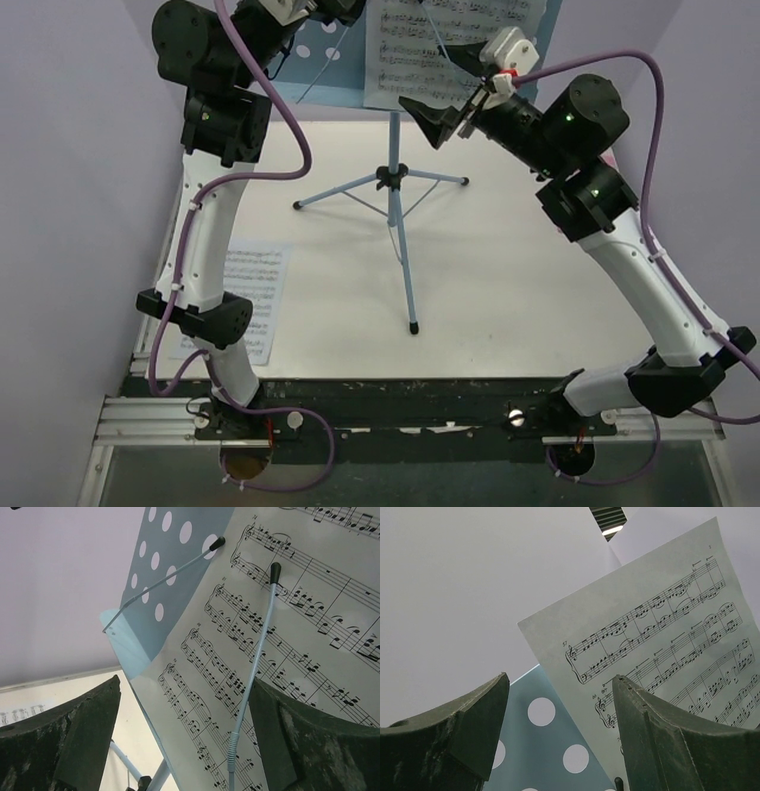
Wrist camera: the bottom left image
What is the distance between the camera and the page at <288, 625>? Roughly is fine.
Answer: approximately 139mm
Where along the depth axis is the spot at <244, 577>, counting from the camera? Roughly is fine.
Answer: approximately 167mm
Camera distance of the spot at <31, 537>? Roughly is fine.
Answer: approximately 549mm
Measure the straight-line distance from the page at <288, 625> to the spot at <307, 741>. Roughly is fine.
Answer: approximately 81mm
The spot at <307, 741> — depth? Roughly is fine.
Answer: approximately 73mm
